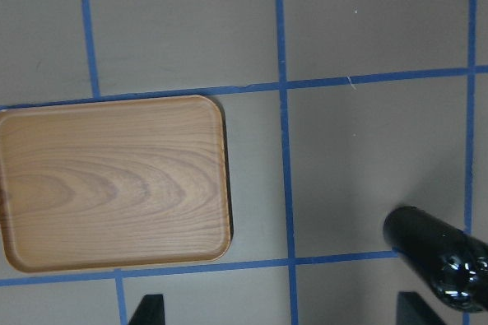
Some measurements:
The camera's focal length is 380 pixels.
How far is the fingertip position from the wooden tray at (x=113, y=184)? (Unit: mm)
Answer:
406 mm
